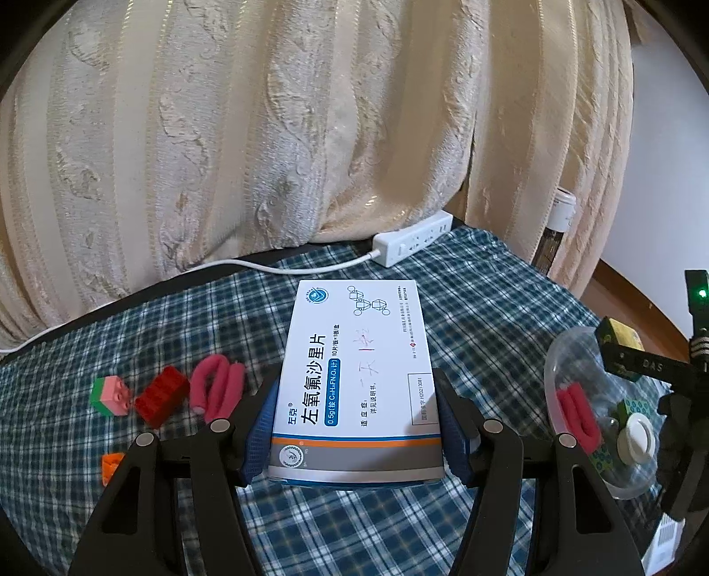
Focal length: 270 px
Comparing the red brick near (162,395) and the counter near (488,284), the more distant object is the counter.
The camera is separated from the pink foam roll near (217,386) by 21.9 centimeters.
Of the two, the spot at pixel (375,470) and the spot at pixel (404,239), the one nearest the camera is the spot at pixel (375,470).
